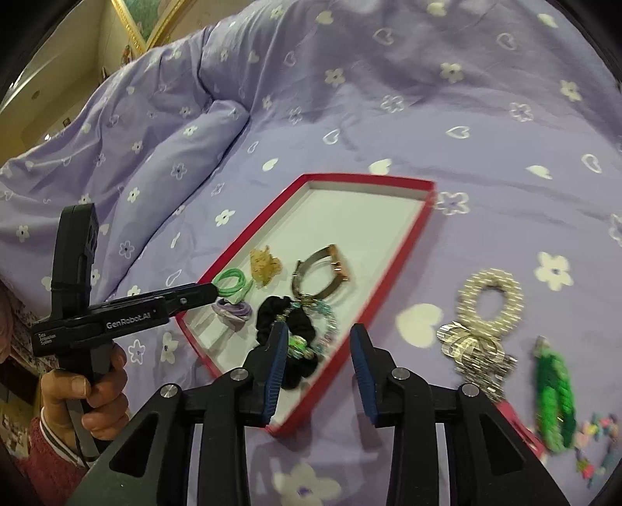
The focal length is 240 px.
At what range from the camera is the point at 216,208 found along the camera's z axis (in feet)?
1.491

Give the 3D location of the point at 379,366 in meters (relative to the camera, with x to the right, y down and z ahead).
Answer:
(0.025, 0.038, 0.084)

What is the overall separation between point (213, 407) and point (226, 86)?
33.29 inches

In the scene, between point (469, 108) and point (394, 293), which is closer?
point (394, 293)

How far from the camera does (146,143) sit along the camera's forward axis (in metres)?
0.555

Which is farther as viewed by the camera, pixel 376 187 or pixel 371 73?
pixel 371 73

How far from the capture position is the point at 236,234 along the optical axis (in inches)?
14.43

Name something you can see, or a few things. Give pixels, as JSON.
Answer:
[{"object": "limp white pearl-bead bracelet", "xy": [489, 295]}]

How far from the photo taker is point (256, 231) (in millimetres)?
329

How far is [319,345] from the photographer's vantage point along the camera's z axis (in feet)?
0.622

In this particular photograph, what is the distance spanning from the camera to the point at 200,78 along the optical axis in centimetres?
57.1

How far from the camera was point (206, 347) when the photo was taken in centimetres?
23.8

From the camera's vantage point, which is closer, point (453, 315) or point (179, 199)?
point (453, 315)

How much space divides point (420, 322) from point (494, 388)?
0.081m

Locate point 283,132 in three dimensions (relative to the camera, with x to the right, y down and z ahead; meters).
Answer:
(-0.078, -0.321, 0.506)

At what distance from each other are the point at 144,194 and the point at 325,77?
517mm

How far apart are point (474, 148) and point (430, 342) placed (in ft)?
0.911

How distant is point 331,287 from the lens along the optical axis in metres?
0.216
